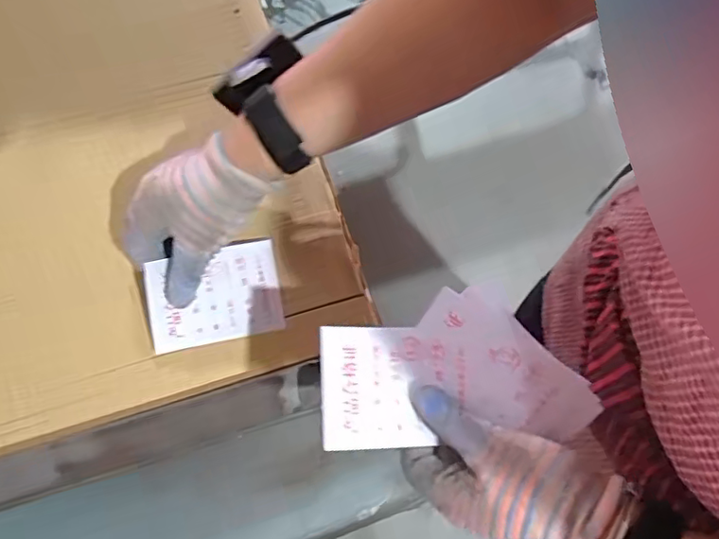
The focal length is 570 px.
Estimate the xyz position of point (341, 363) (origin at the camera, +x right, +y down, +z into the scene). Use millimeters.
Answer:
(-11, 61, 368)

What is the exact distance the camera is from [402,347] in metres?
0.38

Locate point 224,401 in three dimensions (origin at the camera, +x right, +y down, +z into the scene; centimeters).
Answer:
(-10.5, 10.3, 44.3)

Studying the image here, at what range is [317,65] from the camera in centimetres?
37.8

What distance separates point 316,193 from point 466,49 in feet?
0.61

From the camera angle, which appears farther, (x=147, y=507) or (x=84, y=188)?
(x=84, y=188)

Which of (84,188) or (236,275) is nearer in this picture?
(236,275)

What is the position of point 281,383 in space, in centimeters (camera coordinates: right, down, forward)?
(-6.1, 9.0, 44.9)

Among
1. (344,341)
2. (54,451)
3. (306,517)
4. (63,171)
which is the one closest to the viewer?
(344,341)

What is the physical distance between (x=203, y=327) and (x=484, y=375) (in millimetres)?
230

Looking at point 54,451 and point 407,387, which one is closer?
point 407,387

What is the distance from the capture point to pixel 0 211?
1.868 feet

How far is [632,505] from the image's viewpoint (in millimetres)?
319

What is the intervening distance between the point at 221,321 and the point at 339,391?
152mm

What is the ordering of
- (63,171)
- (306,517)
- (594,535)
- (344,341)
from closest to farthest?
1. (594,535)
2. (344,341)
3. (306,517)
4. (63,171)

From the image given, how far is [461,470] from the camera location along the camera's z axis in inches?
13.93

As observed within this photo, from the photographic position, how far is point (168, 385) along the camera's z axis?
458 mm

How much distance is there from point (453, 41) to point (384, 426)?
0.25 metres

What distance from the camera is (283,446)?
518 millimetres

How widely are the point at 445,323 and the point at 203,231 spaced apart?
181 millimetres

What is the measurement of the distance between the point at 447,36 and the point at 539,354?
21.0cm

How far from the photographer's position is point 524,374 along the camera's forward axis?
36.8 cm

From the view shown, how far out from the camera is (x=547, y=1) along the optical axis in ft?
1.16
